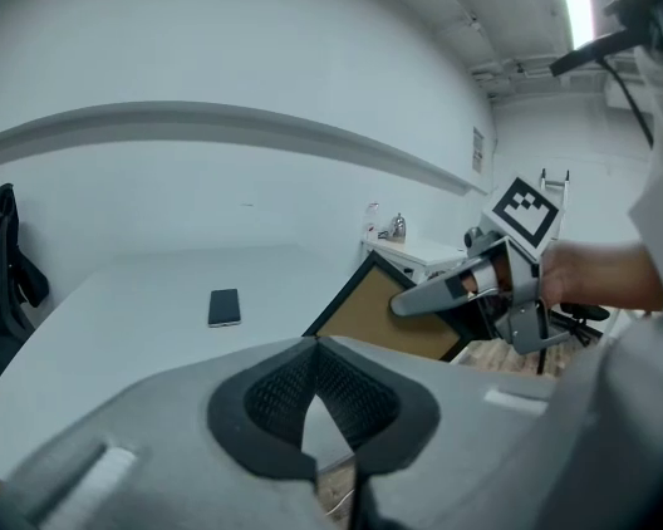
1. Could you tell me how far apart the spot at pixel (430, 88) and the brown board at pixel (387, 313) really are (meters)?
Straight line: 2.04 metres.
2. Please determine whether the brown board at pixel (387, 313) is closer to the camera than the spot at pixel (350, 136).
Yes
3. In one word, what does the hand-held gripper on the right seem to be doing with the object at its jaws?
Holding
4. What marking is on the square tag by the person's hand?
Black-and-white blocky marker pattern
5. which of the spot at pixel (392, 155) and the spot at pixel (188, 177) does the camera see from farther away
The farther one is the spot at pixel (392, 155).
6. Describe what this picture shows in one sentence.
In a white room, a person's hand works a grey gripper at a brown board with a dark frame, beside a white table with a dark phone on it, while another gripper's jaws fill the foreground.
